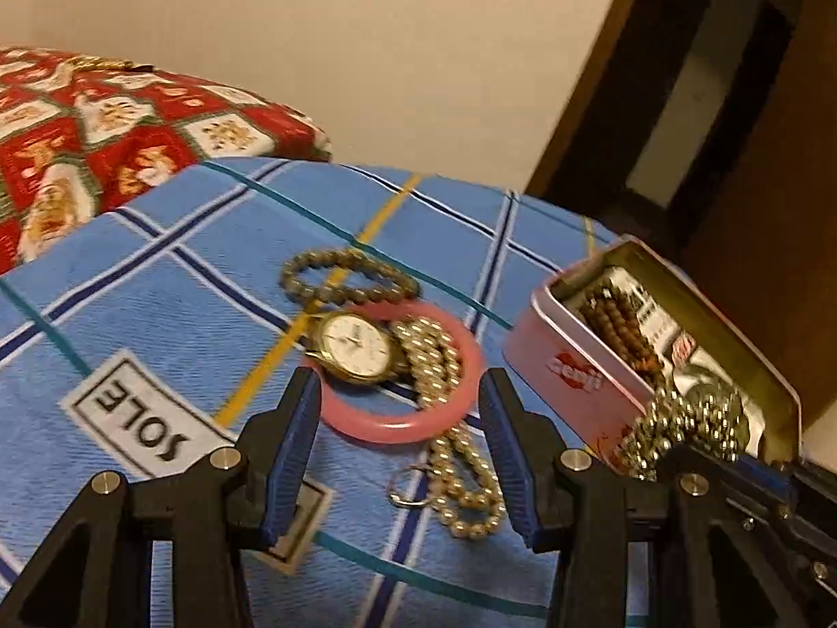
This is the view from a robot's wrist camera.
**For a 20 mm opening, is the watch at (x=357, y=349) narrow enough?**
no

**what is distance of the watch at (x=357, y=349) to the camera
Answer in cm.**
about 17.1 cm

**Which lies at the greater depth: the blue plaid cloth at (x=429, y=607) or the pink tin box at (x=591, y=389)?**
the pink tin box

